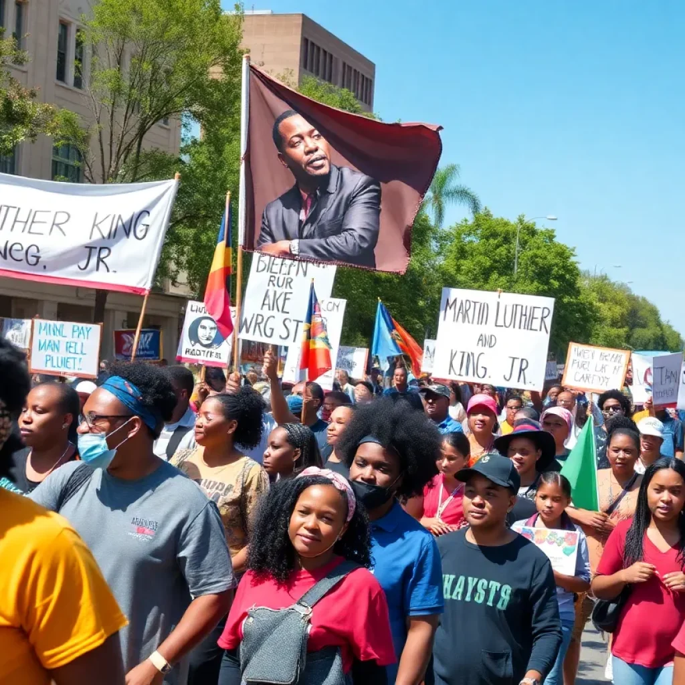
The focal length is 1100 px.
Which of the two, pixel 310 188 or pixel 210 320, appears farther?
pixel 210 320

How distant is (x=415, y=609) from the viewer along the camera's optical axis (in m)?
3.80

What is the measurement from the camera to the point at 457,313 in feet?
41.5

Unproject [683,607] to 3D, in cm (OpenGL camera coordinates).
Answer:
(156, -121, -503)

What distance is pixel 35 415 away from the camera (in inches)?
199

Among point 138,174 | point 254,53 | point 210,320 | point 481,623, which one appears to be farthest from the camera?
point 254,53

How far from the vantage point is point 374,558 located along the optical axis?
383 cm

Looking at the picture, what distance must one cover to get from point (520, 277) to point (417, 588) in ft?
191

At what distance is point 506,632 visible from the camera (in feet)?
14.4

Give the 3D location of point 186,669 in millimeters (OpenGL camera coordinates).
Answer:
(-577, -1206, -4051)

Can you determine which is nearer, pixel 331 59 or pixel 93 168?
pixel 93 168

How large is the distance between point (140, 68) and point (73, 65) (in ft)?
17.2

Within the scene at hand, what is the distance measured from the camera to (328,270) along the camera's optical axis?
13641 mm

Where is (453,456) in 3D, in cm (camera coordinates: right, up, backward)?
(65, -67, -643)

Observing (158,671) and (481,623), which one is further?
(481,623)

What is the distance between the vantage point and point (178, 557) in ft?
12.0

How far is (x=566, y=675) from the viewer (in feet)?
21.2

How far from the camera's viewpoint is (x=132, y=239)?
901 centimetres

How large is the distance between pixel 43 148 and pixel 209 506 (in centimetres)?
3489

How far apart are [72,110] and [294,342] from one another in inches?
1158

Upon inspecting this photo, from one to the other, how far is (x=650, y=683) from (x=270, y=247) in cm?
552

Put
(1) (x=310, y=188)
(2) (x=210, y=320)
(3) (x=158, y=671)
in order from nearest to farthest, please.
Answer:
1. (3) (x=158, y=671)
2. (1) (x=310, y=188)
3. (2) (x=210, y=320)

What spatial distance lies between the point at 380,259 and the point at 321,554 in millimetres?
6535
